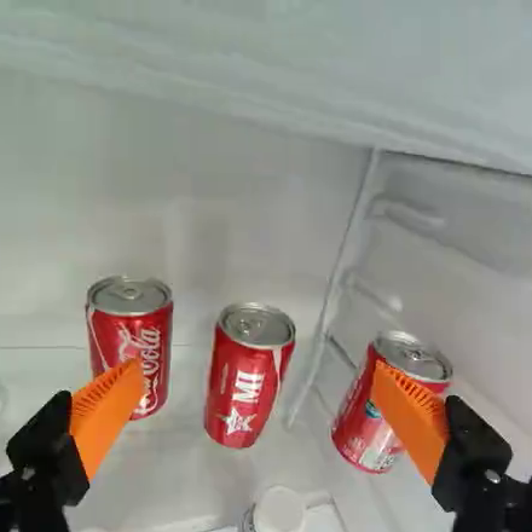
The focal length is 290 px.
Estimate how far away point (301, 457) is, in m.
0.413
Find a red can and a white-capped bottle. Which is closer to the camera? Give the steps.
Red can: pixel (249, 379), depth ≈ 19.1 cm
White-capped bottle: pixel (279, 520), depth ≈ 22.0 cm
Depths: 19.1 < 22.0
Closer to the camera: red can
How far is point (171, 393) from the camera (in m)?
0.371
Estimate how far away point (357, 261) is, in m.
0.339
